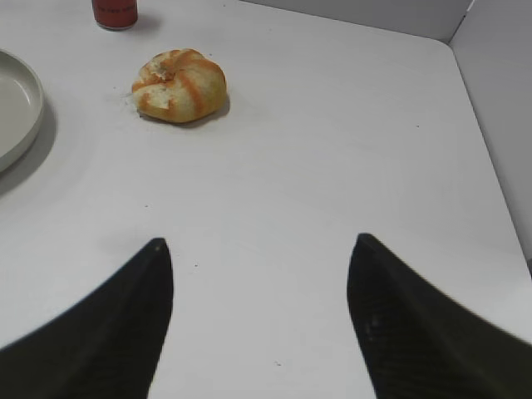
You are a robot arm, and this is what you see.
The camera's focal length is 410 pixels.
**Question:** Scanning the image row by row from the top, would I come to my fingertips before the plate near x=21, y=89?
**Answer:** no

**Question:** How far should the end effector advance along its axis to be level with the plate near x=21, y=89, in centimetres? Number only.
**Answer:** 35.0

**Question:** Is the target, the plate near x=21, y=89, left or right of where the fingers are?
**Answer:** left

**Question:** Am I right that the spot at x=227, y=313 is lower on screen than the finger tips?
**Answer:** yes

